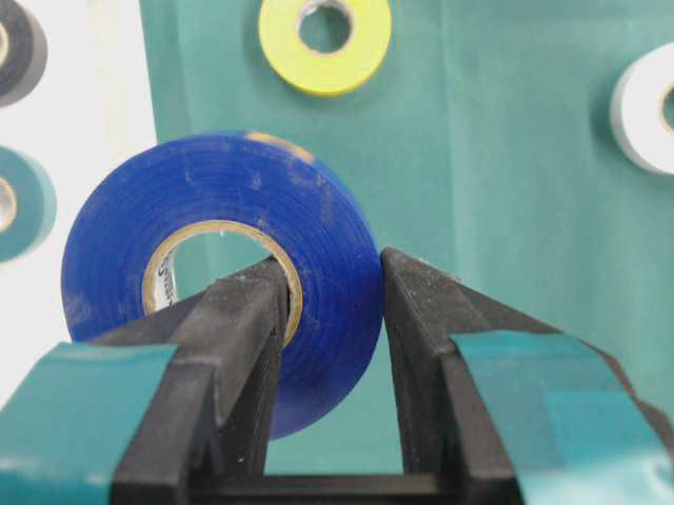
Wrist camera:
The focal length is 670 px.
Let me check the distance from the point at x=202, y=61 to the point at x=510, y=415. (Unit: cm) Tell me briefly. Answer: 36.5 cm
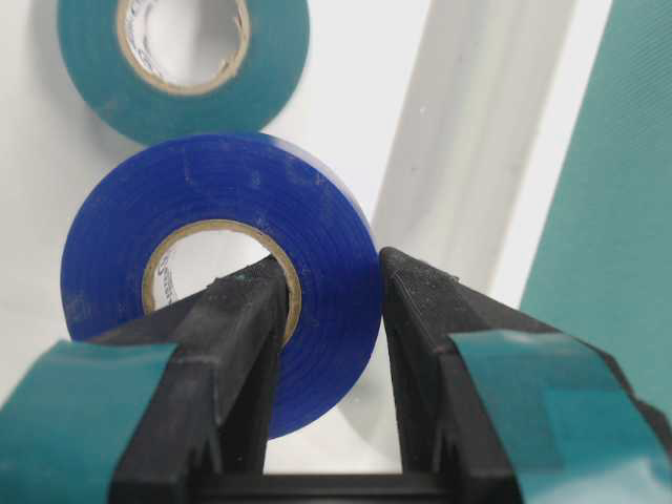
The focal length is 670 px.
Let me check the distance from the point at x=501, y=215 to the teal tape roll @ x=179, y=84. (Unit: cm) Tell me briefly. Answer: 9.9 cm
